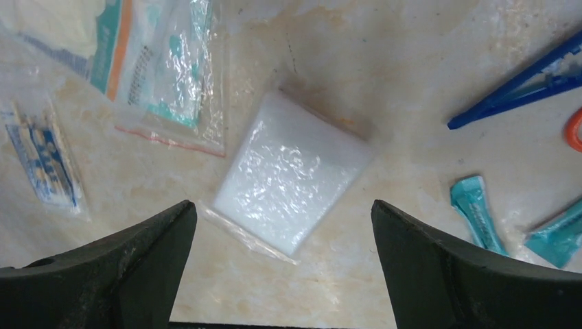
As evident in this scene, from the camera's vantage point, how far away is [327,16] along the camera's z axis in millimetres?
147

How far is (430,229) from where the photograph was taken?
104mm

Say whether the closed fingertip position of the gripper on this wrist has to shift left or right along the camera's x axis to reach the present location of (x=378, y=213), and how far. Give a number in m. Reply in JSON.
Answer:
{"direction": "right", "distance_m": 0.045}

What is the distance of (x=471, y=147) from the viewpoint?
0.160 meters

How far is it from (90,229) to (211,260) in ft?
0.450

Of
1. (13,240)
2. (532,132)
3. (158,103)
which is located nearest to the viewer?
(532,132)

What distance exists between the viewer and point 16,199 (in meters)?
0.311

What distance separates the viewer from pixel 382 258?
0.435 feet

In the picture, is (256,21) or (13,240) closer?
(256,21)

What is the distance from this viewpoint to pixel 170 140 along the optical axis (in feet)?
0.702

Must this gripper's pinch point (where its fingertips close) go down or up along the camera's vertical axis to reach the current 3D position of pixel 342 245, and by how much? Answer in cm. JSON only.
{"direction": "down", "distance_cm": 3.8}

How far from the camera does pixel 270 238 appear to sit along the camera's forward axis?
0.673 feet

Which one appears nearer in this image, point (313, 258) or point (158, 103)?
point (158, 103)

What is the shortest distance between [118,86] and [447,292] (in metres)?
0.219

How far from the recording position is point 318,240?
0.737 ft

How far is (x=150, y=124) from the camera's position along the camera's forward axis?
21.1 centimetres

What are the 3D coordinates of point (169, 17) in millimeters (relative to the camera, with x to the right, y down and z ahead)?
(-67, -83, 163)

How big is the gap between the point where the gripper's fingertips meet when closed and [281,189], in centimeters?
4.2

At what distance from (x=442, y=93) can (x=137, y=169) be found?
8.81 inches

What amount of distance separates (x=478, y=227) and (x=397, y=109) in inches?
3.42

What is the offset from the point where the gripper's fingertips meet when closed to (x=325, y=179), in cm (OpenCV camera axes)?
(2.5, -1.2, 3.2)

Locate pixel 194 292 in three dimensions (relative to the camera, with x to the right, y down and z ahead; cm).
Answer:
(-10.1, 13.1, 30.7)

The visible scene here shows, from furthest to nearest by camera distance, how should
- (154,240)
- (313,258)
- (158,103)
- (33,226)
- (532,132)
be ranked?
(33,226)
(313,258)
(158,103)
(532,132)
(154,240)

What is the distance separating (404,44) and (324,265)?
16.9 centimetres

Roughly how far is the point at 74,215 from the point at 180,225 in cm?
24.4

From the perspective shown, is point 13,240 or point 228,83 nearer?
point 228,83

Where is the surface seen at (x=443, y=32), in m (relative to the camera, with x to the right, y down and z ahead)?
(0.071, -0.063, 0.138)
